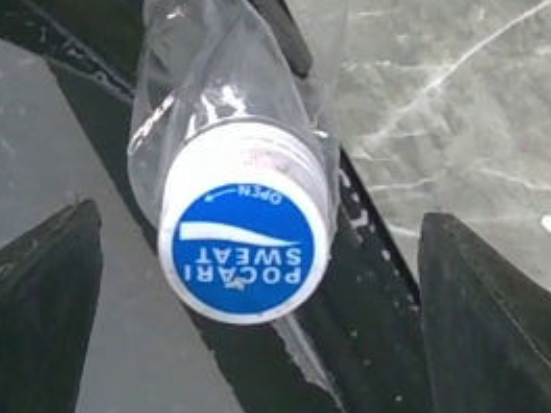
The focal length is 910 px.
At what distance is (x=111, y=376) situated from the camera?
0.52 metres

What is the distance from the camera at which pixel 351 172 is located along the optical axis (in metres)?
0.45

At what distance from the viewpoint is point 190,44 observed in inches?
8.50

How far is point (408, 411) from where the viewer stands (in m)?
0.47

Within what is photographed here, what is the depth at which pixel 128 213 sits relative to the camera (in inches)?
19.34

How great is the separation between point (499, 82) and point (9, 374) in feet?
1.13

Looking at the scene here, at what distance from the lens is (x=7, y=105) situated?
1.631 feet

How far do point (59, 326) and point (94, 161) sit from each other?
37.0 cm

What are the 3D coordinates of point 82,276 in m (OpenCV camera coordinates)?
(-0.029, 0.010, 0.139)

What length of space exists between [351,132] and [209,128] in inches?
10.93

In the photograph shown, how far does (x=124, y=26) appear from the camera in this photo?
0.25 meters

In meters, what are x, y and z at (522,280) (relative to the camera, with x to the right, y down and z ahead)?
(0.030, 0.009, 0.110)

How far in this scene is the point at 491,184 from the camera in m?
0.43

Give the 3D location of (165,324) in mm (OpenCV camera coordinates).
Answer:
(-59, 63, 502)

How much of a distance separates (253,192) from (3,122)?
1.253 ft

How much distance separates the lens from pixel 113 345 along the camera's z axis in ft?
1.70
